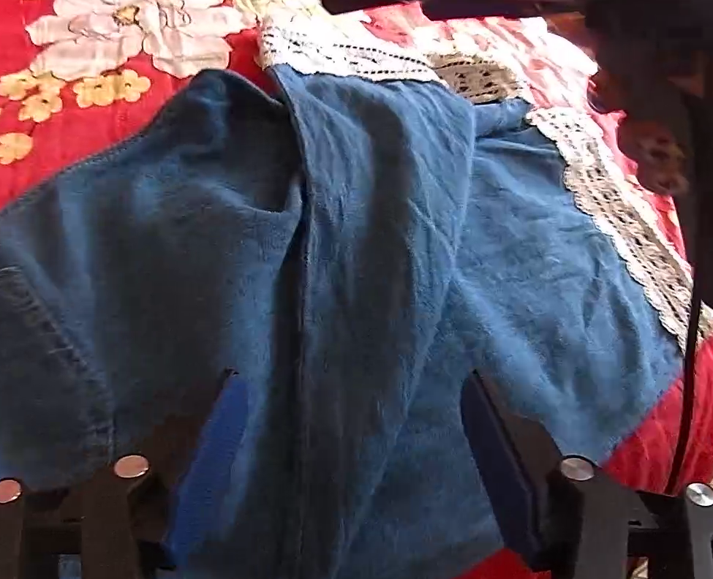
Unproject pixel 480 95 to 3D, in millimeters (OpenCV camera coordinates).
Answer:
(89, -137, 291)

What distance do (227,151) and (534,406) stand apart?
0.162 m

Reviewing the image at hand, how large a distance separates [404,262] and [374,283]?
0.014 m

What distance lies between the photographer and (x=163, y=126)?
0.171 metres

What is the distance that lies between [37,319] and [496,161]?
0.234 m

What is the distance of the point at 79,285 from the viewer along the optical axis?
0.123 m

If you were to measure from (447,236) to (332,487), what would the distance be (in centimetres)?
10.8

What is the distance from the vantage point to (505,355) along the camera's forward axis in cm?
16.8

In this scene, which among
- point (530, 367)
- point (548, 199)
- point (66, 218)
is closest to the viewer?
point (66, 218)

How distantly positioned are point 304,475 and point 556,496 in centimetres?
7.9

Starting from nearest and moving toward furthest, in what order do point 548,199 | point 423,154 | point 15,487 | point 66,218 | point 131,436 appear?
point 15,487, point 131,436, point 66,218, point 423,154, point 548,199

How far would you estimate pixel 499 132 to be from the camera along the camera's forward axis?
26.6 centimetres

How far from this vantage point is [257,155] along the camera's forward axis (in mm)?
181

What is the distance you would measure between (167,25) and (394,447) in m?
0.281

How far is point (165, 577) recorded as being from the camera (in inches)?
3.82

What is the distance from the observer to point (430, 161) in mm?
200

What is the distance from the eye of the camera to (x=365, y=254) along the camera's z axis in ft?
0.557

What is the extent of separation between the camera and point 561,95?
34.8cm

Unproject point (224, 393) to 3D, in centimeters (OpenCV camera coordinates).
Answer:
(-3.1, 2.4, 10.0)

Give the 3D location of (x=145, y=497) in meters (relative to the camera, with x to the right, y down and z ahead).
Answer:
(-0.037, 0.037, 0.068)

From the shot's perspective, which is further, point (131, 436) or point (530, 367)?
point (530, 367)

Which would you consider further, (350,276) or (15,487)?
(350,276)
